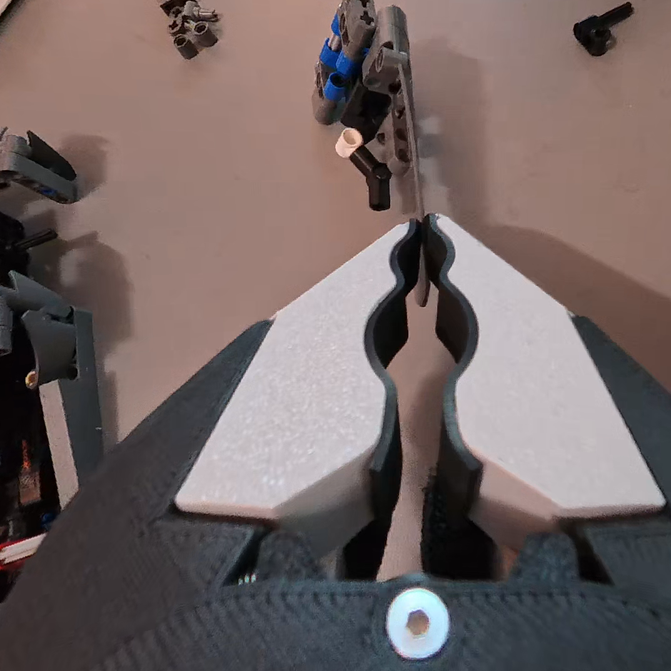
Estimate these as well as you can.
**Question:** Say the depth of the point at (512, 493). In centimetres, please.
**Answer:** The camera is 6.6 centimetres from the point at (512, 493).

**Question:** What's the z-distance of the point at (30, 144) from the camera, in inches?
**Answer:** 8.7 inches.

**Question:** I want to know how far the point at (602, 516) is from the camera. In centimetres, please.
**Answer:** Estimated at 6.1 centimetres.

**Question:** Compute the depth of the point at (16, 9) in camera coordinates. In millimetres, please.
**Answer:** It's roughly 279 millimetres from the lens.

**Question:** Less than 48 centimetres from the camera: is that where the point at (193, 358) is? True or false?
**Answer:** true

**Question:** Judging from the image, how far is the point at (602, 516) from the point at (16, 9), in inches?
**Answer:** Estimated: 13.9 inches.

